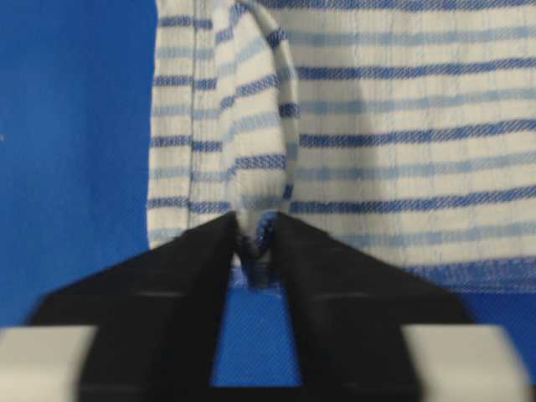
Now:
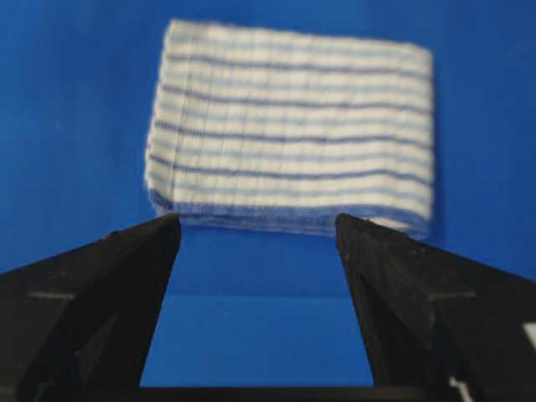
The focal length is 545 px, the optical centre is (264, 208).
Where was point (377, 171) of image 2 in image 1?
[533, 188]
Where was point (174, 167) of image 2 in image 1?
[193, 206]
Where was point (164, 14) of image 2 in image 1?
out of view
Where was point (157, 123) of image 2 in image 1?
[157, 135]
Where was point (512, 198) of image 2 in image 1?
out of view
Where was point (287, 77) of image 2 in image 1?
[360, 28]
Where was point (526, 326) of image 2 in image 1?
on the gripper
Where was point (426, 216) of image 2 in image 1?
out of view
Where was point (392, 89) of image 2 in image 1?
out of view
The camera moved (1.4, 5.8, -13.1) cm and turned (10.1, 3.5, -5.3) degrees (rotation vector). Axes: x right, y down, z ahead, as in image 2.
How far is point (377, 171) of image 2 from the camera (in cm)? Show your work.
In image 1: (533, 188)
Lens distortion: small
Corrected for the turn = (533, 188) rotated by (-10.1, -3.5, 5.3) degrees = (492, 307)
Shift in y = 307 - 171 = 136 px
Pixels from centre = 307 - 208 = 99 px
Depth = (focal length * move down - pixels from centre * move ahead) / shift = (545 * 5.8 - 99 * (-13.1)) / 136 = (3161 - (-1296.9)) / 136 = 4457.9 / 136 = 32.8 cm
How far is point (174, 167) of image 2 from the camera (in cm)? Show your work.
In image 1: (193, 206)
Lens distortion: small
Corrected for the turn = (193, 206) rotated by (-10.1, -3.5, 5.3) degrees = (154, 295)
Shift in y = 295 - 167 = 128 px
Pixels from centre = 295 - 208 = 87 px
Depth = (focal length * move down - pixels from centre * move ahead) / shift = (545 * 5.8 - 87 * (-13.1)) / 128 = (3161 - (-1139.7)) / 128 = 4300.7 / 128 = 33.6 cm
